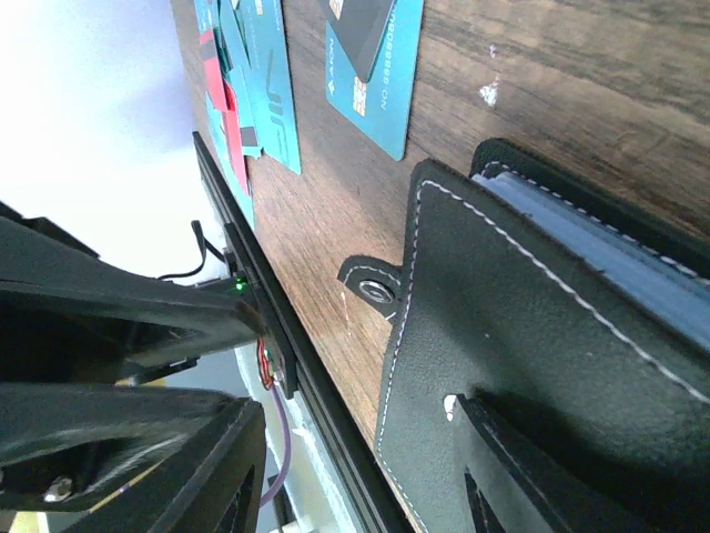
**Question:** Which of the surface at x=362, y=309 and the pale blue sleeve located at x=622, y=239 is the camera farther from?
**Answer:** The more distant is the surface at x=362, y=309.

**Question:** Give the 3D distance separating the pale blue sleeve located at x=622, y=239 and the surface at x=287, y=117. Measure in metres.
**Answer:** Around 0.173 metres, point to point.

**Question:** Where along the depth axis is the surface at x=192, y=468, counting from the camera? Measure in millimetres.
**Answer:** The camera is 63 millimetres from the surface at x=192, y=468.

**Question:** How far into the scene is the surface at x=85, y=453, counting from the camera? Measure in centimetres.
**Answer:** Maybe 12.6 centimetres.

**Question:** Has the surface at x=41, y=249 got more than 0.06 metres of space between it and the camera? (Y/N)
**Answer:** Y.

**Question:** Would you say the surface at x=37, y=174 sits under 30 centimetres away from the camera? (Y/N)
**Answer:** N.

